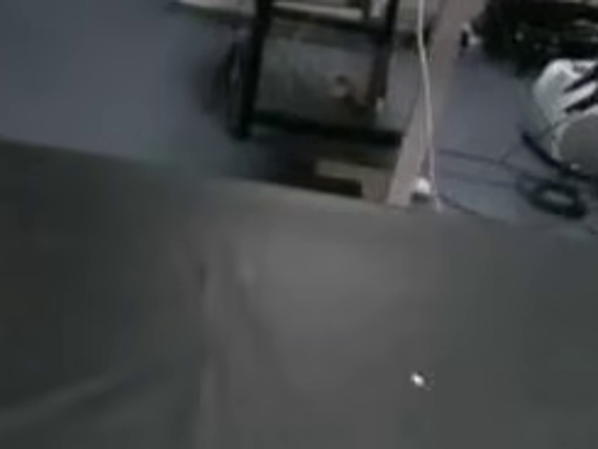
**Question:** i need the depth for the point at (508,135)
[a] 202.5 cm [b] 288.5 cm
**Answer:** b

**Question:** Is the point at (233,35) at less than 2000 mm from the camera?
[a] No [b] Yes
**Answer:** a

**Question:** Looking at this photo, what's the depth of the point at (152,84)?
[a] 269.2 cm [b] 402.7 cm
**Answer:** a

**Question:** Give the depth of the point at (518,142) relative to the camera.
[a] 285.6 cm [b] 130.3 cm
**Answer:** a

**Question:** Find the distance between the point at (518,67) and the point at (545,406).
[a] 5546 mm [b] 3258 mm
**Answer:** b

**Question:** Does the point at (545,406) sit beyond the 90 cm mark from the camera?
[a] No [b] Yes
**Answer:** a

